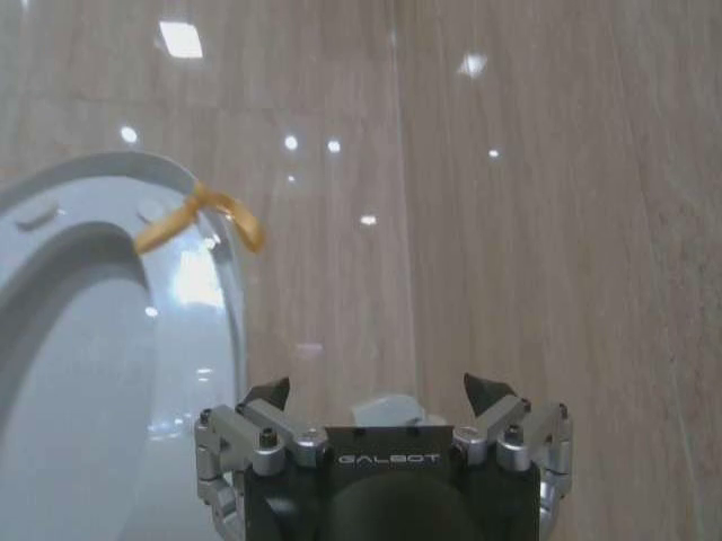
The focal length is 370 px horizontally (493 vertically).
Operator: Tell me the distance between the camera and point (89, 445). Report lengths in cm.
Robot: Approx. 39.1 cm.
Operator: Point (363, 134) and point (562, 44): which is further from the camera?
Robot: Point (363, 134).
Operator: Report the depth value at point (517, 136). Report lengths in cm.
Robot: Approx. 37.6 cm.
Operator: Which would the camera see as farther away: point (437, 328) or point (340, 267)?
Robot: Point (340, 267).
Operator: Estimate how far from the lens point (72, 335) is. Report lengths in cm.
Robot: Approx. 42.5 cm.
